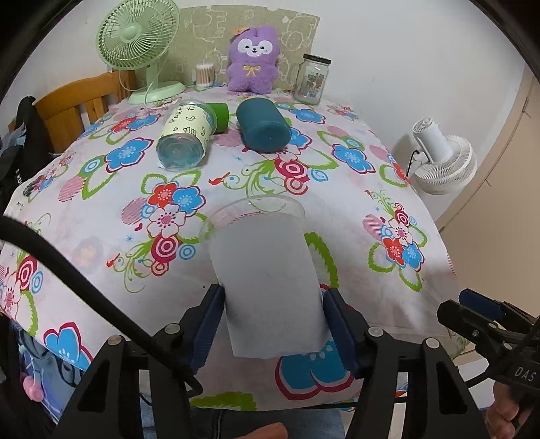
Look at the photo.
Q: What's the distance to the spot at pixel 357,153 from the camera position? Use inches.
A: The spot at pixel 357,153 sits about 13.3 in away.
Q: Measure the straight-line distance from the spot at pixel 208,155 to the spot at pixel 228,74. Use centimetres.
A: That's roughly 37.8 cm.
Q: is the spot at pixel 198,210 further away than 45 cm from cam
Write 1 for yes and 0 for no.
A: 0
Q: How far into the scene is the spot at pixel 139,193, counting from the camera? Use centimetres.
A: Maybe 20.5 cm.
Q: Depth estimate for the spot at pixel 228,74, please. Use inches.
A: About 17.1 in.
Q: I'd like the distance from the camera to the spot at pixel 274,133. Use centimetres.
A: It's 25.3 cm away.
